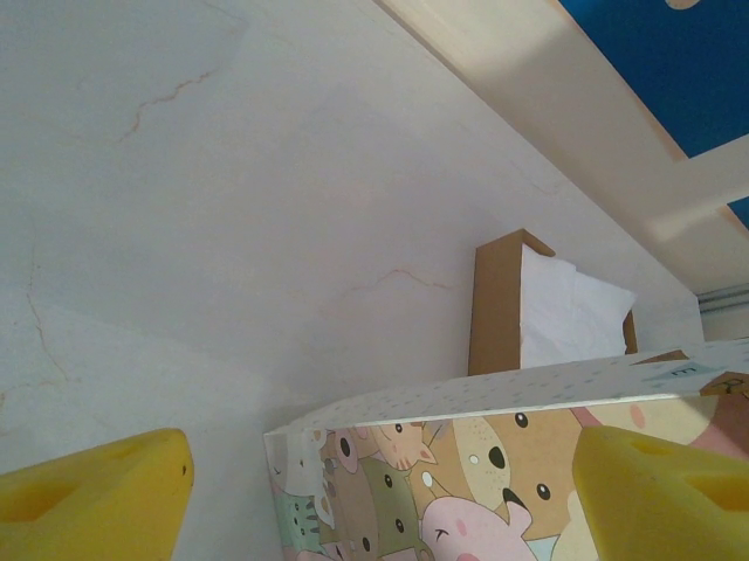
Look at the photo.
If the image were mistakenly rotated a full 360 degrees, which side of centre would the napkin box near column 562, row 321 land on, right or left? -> Right.
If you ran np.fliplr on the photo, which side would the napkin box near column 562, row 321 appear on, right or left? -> Left.
